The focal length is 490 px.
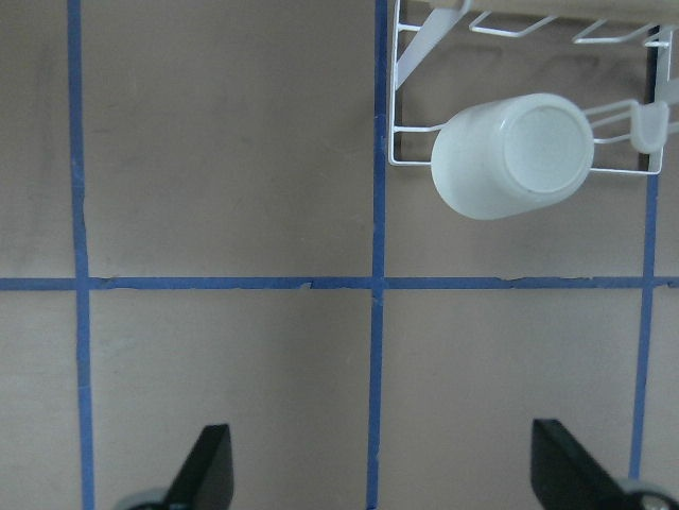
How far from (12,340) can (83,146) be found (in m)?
0.166

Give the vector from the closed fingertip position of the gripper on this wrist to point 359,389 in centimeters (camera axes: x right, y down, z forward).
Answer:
(0.3, 5.6, 26.0)

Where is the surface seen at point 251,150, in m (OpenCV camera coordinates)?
(-0.072, -0.084, 0.395)

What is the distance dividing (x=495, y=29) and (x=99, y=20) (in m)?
0.312

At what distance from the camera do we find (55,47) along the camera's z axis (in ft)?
1.236

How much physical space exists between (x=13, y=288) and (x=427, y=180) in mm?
344

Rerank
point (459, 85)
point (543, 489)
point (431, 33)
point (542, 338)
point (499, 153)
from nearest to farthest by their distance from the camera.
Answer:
1. point (543, 489)
2. point (499, 153)
3. point (431, 33)
4. point (459, 85)
5. point (542, 338)

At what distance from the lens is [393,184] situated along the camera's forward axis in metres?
0.406

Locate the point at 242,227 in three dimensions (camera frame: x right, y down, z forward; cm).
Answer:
(-8.0, -2.2, 40.0)

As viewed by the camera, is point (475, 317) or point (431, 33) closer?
point (431, 33)

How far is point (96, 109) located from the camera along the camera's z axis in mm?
383

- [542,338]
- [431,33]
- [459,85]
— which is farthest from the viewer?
[542,338]

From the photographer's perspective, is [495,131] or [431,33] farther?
[431,33]

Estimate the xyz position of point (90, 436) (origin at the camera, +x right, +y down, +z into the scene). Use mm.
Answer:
(-207, 149, 406)

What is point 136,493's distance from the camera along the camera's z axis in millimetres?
413

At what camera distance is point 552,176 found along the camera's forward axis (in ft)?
0.829

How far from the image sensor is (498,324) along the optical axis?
423mm

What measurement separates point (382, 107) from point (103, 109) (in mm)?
219

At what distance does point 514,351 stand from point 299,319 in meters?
0.187

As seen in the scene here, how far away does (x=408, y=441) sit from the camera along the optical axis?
1.402 ft

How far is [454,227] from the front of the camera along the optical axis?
1.355 feet

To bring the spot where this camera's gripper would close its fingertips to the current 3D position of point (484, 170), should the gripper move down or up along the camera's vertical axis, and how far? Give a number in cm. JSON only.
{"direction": "up", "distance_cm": 10.2}

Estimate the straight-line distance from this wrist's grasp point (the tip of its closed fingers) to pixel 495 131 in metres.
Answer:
0.166

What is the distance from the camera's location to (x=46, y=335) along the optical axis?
1.299 feet

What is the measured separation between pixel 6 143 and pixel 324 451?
355 mm

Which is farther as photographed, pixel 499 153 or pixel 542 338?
pixel 542 338

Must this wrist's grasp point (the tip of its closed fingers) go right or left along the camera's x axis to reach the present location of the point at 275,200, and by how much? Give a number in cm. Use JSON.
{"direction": "left", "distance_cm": 6.6}
